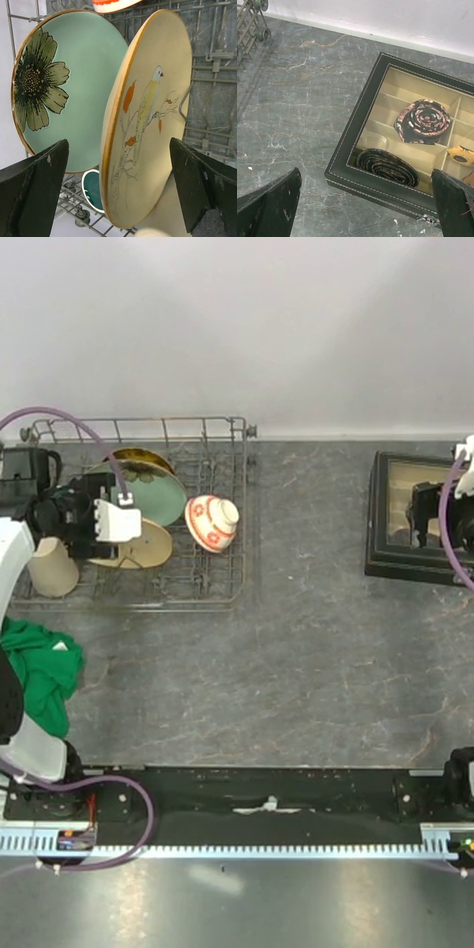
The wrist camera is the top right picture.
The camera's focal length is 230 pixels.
Compared with the fingertips, the dark-framed box at (376, 179) sits off to the side by 13 mm right.
Depth-wise, along the approach, the dark-framed box at (376, 179) lies in front of the fingers by 97 mm.
